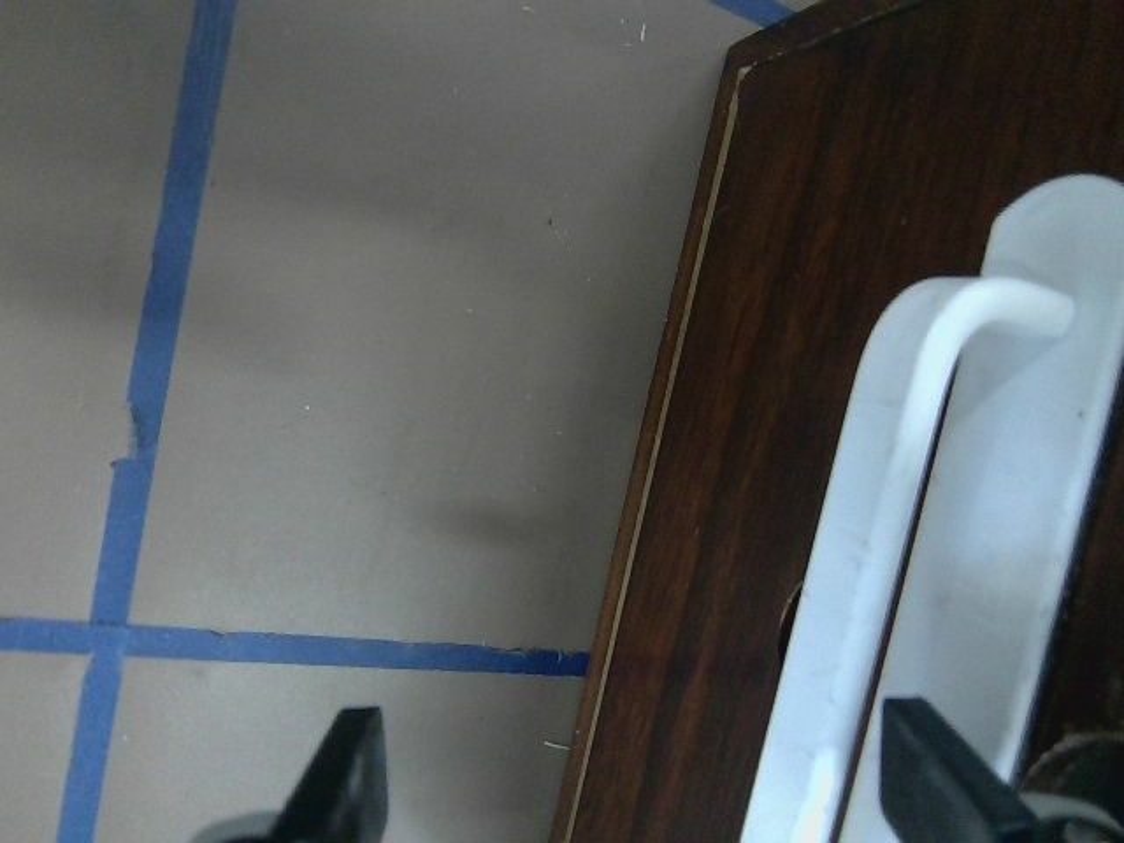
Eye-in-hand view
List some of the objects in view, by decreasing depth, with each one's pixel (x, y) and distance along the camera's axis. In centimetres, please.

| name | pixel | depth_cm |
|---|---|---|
| blue tape | [143, 641] | 24.4 |
| blue tape | [102, 680] | 24.1 |
| blue tape | [18, 634] | 23.1 |
| blue tape | [209, 43] | 22.4 |
| dark brown wooden cabinet | [857, 151] | 21.5 |
| white plastic handle | [979, 410] | 14.6 |

